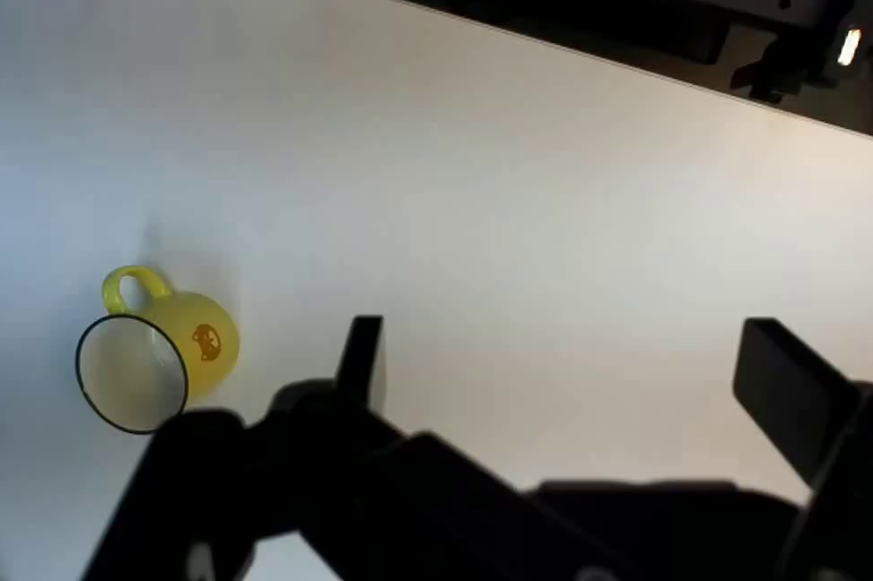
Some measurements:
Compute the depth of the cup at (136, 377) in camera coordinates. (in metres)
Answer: About 0.560 m
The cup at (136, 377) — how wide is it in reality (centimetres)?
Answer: About 10.3 cm
